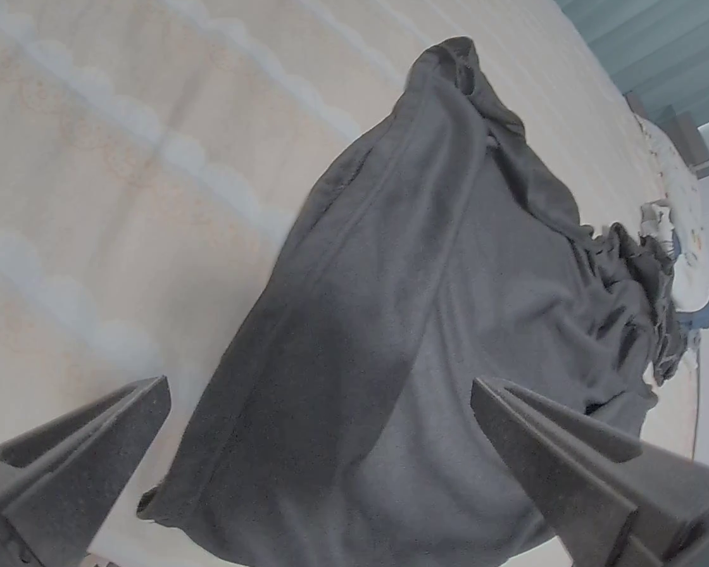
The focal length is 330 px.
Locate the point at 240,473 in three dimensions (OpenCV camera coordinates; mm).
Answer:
(-40, 72, 111)

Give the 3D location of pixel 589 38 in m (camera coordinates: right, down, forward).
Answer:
(1.084, -1.009, 1.028)

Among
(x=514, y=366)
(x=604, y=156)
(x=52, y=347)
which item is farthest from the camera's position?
(x=604, y=156)

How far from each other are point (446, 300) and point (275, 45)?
175 millimetres

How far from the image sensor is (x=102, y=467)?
0.190ft

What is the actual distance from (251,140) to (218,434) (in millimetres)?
124

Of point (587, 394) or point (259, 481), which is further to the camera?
point (587, 394)

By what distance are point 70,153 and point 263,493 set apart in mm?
152

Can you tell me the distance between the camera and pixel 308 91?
0.520 feet

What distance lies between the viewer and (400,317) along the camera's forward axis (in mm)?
157

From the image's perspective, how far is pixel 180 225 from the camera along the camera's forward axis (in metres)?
0.12

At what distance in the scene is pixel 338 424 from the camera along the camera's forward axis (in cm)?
13.4

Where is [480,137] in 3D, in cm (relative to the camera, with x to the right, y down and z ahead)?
(8.3, -9.1, 19.1)

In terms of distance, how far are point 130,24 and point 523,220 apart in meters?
0.30

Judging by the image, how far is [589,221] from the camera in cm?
35.8

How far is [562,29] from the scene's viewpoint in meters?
0.64

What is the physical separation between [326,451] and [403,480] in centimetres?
4.9

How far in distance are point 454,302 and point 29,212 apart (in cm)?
20.7

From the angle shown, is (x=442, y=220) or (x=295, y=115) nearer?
(x=295, y=115)

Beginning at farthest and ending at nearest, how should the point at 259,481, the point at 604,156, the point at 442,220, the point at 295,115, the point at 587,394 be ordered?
the point at 604,156, the point at 587,394, the point at 442,220, the point at 295,115, the point at 259,481

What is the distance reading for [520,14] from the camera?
1.412ft

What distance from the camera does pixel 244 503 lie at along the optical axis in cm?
10.9
